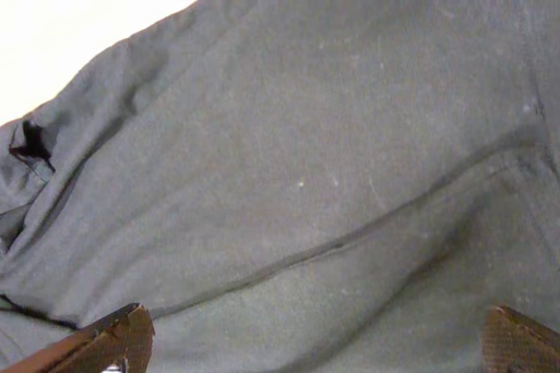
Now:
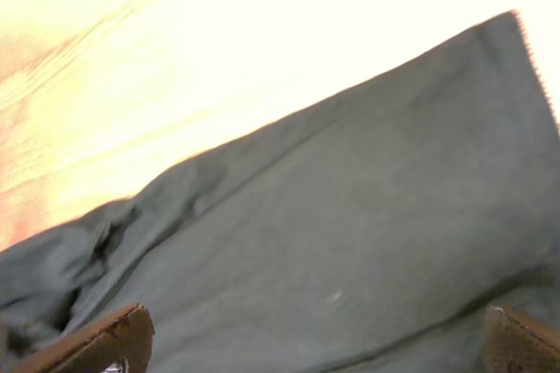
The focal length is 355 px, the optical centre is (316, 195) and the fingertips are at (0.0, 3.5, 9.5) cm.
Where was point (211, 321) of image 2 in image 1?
[169, 223]
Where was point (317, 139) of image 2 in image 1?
[269, 3]
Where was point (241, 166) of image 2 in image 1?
[184, 45]
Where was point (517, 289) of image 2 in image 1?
[496, 155]
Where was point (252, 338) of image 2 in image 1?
[214, 238]
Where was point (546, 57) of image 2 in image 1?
out of view
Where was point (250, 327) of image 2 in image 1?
[211, 226]
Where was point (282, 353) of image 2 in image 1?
[247, 250]
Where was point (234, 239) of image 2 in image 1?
[183, 132]
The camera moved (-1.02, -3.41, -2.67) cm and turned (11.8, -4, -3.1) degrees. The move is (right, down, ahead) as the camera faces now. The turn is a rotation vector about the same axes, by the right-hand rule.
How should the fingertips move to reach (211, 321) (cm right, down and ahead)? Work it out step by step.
Match in image 1: (169, 223)
Lens distortion: small
Without the rotation = (169, 223) rotated by (-11.8, 4, 3.1) degrees = (189, 290)
Disparity in y = 290 - 321 = -31 px
Pixels from centre = 290 - 195 = 95 px
Depth = (focal length · move down - pixels from centre · move ahead) / disparity = (355 · (-3.41) - 95 · (-2.67)) / (-31) = (-1210.55 - (-253.65)) / (-31) = -956.9 / (-31) = 30.9 cm
Right of the camera = (x - centre x) · depth / focal length = (211 - 316) · 30.9 / 355 = -9.1 cm
Down from the camera = (y - centre y) · depth / focal length = (321 - 195) · 30.9 / 355 = 11.0 cm
Offset = (right, down, depth) - fingertips = (-9.1, 11.0, 30.9) - (0.0, 3.5, 9.5) = (-9.1, 7.5, 21.4) cm
Would the fingertips close on that exact spot? no
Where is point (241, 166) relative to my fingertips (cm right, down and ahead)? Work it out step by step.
Match in image 1: (184, 45)
Lens distortion: small
Without the rotation = (184, 45) rotated by (-11.8, 4, 3.1) degrees = (224, 122)
Disparity in y = 122 - 166 = -44 px
Pixels from centre = 122 - 195 = -73 px
Depth = (focal length · move down - pixels from centre · move ahead) / disparity = (355 · (-3.41) - (-73) · (-2.67)) / (-44) = (-1210.55 - 194.91) / (-44) = -1405.46 / (-44) = 31.9 cm
Right of the camera = (x - centre x) · depth / focal length = (241 - 316) · 31.9 / 355 = -6.7 cm
Down from the camera = (y - centre y) · depth / focal length = (166 - 195) · 31.9 / 355 = -2.6 cm
Offset = (right, down, depth) - fingertips = (-6.7, -2.6, 31.9) - (0.0, 3.5, 9.5) = (-6.7, -6.1, 22.4) cm
Would the fingertips close on that exact spot? no
